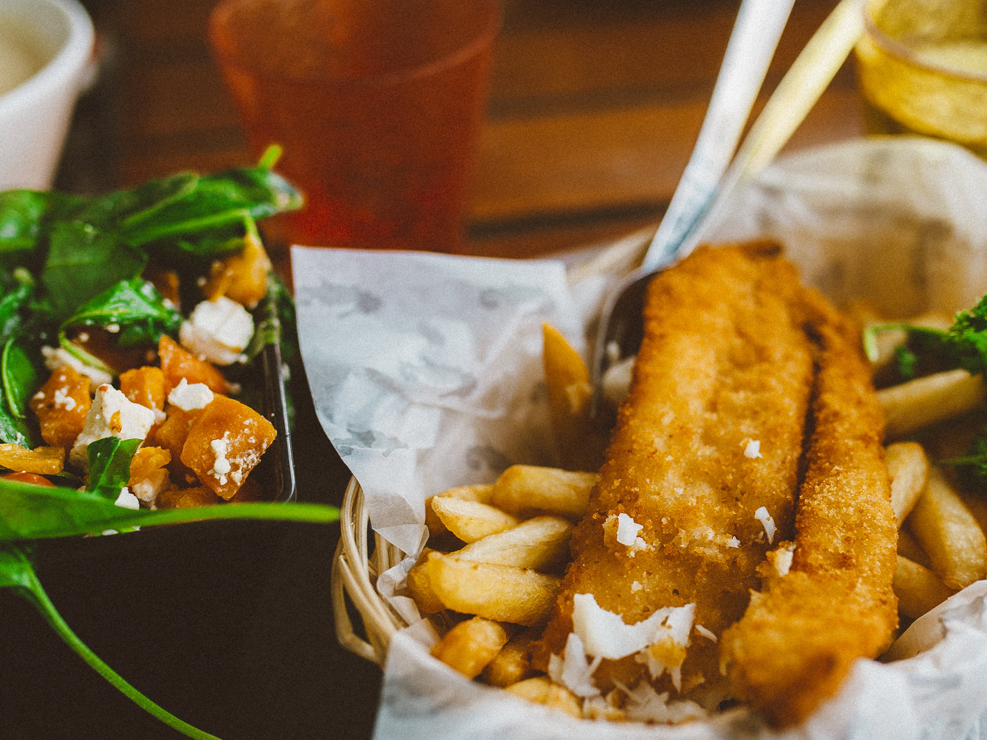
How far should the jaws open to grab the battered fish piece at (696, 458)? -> The battered fish piece at (696, 458) measures 2.0 in across.
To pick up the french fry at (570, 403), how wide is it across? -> The estimated width of the french fry at (570, 403) is 0.5 in.
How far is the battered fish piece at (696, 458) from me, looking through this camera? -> In this image, the depth of the battered fish piece at (696, 458) is roughly 11.9 in.
